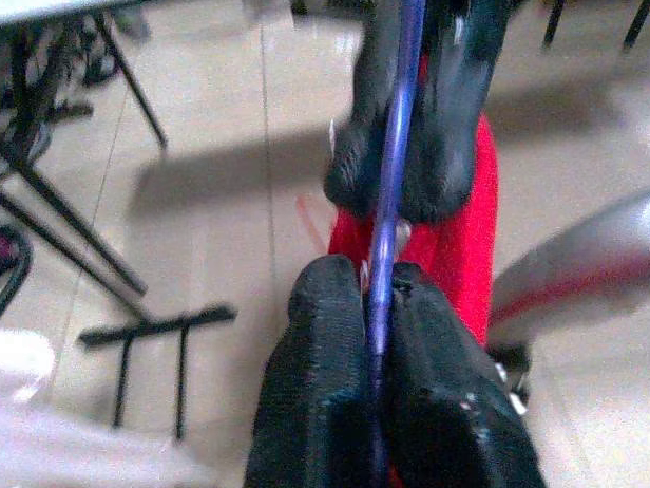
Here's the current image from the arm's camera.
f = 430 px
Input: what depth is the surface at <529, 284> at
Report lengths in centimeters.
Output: 44.3 cm
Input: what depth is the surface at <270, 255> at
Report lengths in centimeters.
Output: 105.7 cm
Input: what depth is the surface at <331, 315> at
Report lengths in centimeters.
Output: 6.9 cm
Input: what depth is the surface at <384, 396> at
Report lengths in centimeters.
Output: 6.7 cm
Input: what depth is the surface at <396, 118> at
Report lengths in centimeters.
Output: 8.3 cm
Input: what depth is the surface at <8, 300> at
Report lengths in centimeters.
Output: 107.7 cm
